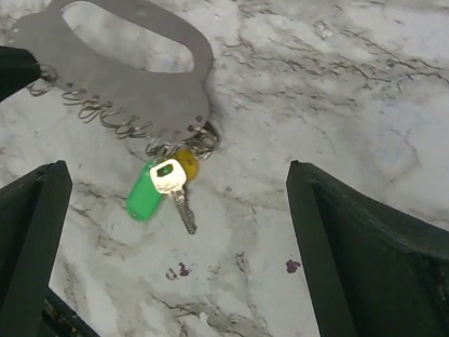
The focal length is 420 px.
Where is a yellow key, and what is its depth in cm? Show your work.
Location: (187, 160)
Edges: (179, 150), (196, 176)
Span in the image = √((196 − 179)² + (176 − 150)²) = 31 px
True span ≈ 2.1 cm
Depth = focal length × true span ÷ span in the image = 420 × 2.1 ÷ 31 = 28.5 cm
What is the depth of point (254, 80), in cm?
26.8
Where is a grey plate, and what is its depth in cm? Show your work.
Location: (168, 103)
Edges: (42, 10), (207, 100)
Span in the image = √((207 − 42)² + (100 − 10)²) = 188 px
True span ≈ 13.2 cm
Depth = focal length × true span ÷ span in the image = 420 × 13.2 ÷ 188 = 29.5 cm
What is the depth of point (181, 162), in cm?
28.8
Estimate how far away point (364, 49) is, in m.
0.235
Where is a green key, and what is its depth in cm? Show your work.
Location: (144, 200)
Edges: (134, 185), (161, 199)
Span in the image = √((161 − 134)² + (199 − 185)²) = 30 px
True span ≈ 2.2 cm
Depth = focal length × true span ÷ span in the image = 420 × 2.2 ÷ 30 = 30.8 cm
